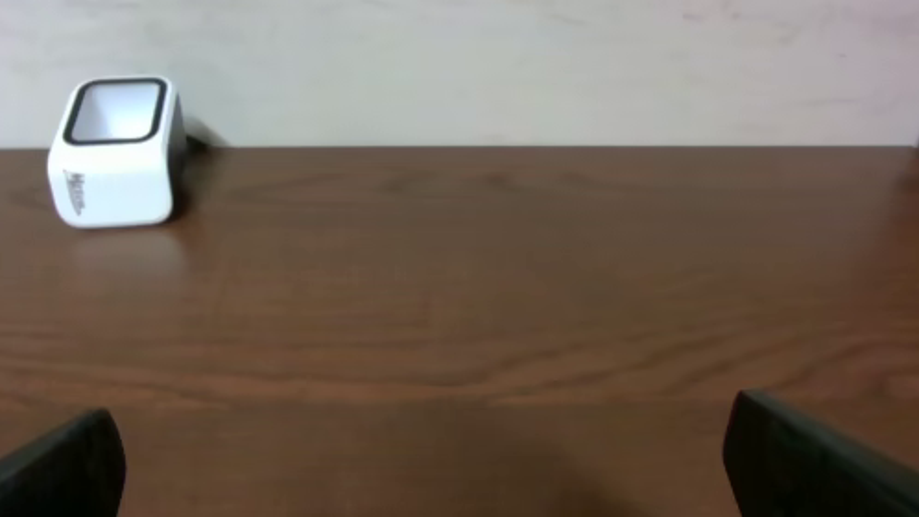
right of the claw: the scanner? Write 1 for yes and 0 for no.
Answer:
0
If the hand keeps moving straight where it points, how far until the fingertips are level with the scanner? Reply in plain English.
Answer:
About 0.36 m, forward only.
